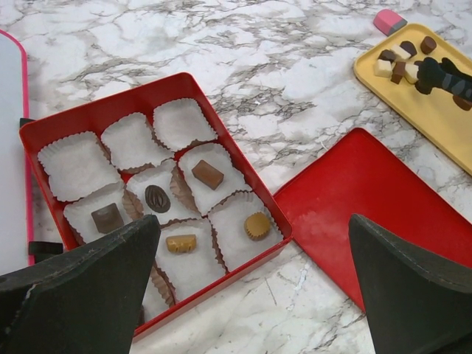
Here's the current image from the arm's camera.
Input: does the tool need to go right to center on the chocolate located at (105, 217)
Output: no
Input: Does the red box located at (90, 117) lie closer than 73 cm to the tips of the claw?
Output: yes
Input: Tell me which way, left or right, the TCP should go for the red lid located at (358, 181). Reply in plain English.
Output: Relative to the end effector, the red lid located at (358, 181) falls on the right.
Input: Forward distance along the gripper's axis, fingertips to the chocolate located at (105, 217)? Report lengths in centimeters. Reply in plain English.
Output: For the fingertips to be even with the chocolate located at (105, 217), the arm must advance 11.2 cm.
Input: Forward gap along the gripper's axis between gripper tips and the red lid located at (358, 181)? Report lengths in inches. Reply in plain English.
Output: Ignoring sideways offset, the red lid located at (358, 181) is ahead of the fingertips along the gripper's axis by 7.9 in.
